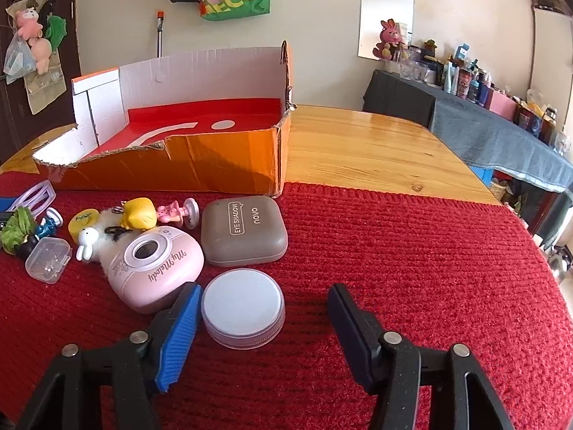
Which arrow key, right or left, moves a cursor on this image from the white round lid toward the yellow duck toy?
left
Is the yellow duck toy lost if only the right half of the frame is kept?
yes
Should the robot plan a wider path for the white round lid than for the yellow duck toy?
yes
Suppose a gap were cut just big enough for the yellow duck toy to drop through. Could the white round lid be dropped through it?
no
